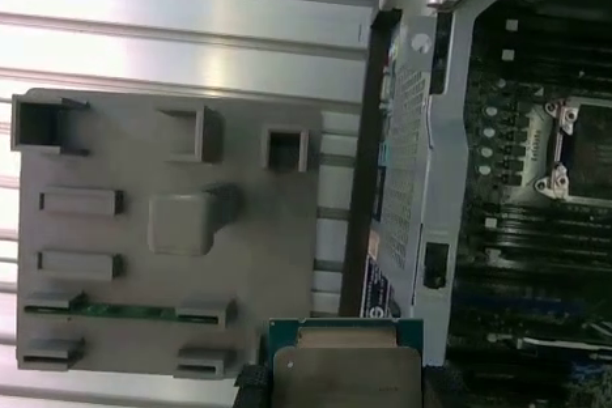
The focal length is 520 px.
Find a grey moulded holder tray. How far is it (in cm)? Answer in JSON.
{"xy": [169, 207], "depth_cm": 24.0}
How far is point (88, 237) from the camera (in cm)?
37.4
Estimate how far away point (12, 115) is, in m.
0.333
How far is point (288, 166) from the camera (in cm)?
37.5
